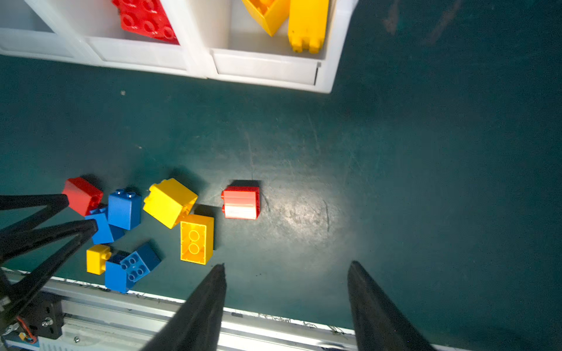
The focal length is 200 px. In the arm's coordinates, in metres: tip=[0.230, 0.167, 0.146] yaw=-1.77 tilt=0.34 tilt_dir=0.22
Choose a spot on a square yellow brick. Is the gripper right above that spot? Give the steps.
Square yellow brick: pixel (170, 200)
Going straight down, the gripper lands at: (296, 190)
Gap right in the picture ≈ -0.136 m
Gap up in the picture ≈ -0.007 m
Picture right, in the arm's axes = (cos(yaw), sin(yaw)) = (cos(-1.77), sin(-1.77)) = (-0.198, -0.980)
Picture up, in the arm's axes = (-sin(yaw), cos(yaw)) = (0.980, -0.198)
Move = gap right × picture right + gap up × picture up = -0.136 × (-0.198, -0.980) + (-0.007) × (0.980, -0.198) = (0.020, 0.135) m
New position = tip + move = (0.230, 0.167) + (0.020, 0.135) = (0.250, 0.302) m
Length of the move = √(0.020² + 0.135²) = 0.136 m
Lined up (within 0.02 m)? 0.136 ≥ 0.02, so no
